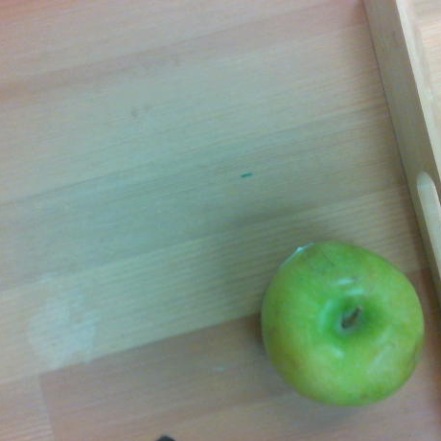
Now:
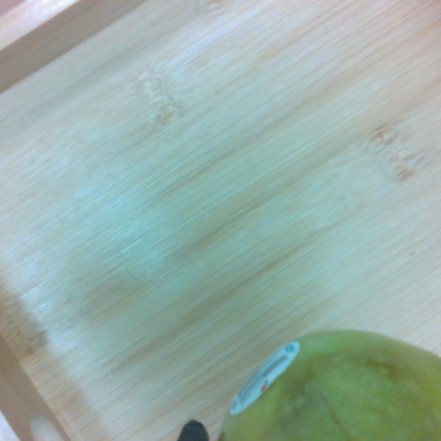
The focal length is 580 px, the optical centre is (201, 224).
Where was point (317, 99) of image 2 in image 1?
out of view
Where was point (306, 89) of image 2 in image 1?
out of view
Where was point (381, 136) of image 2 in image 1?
out of view
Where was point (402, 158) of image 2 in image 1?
out of view
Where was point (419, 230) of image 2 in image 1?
out of view
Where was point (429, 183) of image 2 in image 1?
out of view
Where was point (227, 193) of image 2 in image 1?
out of view
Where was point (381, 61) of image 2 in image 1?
out of view
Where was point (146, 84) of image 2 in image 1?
out of view
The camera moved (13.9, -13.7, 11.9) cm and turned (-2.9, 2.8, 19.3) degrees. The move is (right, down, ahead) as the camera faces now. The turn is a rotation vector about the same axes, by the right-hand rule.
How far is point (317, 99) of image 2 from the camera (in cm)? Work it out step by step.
Match in image 1: out of view, so can't triangulate
Depth by eye ≈ 18.8 cm
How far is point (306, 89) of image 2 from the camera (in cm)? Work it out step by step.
Match in image 1: out of view, so can't triangulate
Depth by eye ≈ 18.8 cm
